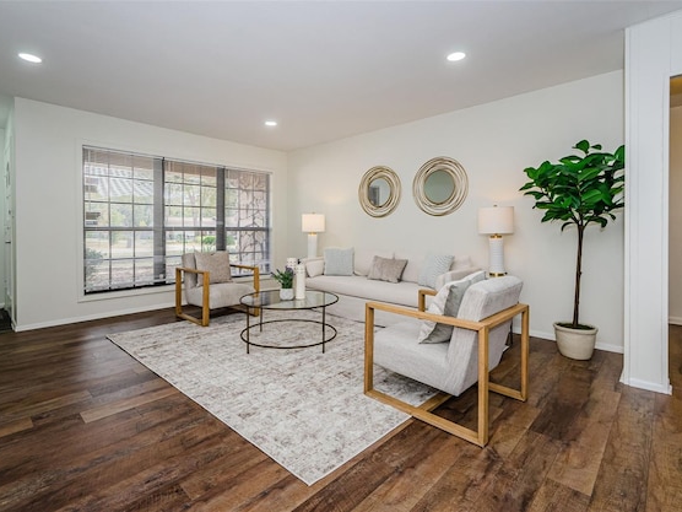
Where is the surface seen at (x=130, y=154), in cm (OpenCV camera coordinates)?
(-300, -145, 501)

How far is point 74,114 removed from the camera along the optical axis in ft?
14.6

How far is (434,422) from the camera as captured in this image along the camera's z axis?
2183 millimetres

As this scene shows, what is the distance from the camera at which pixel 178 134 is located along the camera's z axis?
5421mm

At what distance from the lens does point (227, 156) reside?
603 centimetres

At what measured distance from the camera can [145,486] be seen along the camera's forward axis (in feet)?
5.42

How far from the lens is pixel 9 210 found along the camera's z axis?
4678 millimetres

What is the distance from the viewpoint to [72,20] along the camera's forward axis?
2.54 m

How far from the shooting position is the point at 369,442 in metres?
2.01

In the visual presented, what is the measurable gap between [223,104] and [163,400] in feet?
11.0

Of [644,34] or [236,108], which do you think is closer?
[644,34]

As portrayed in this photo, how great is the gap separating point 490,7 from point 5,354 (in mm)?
5085

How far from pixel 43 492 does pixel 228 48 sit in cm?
314

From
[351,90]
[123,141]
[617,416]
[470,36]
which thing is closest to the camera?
[617,416]

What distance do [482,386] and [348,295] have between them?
9.11 ft

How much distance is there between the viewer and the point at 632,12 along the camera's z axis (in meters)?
2.54

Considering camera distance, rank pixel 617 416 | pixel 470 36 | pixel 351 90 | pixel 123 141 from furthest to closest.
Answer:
pixel 123 141
pixel 351 90
pixel 470 36
pixel 617 416

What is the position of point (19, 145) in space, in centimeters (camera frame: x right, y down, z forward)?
(-375, -129, 407)

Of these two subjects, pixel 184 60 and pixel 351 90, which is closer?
pixel 184 60

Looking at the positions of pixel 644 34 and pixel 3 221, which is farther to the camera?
pixel 3 221

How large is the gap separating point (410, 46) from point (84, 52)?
2.77 meters

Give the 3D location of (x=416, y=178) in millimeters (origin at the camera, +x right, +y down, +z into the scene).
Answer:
(1047, -1077, 4949)

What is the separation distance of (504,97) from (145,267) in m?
5.29
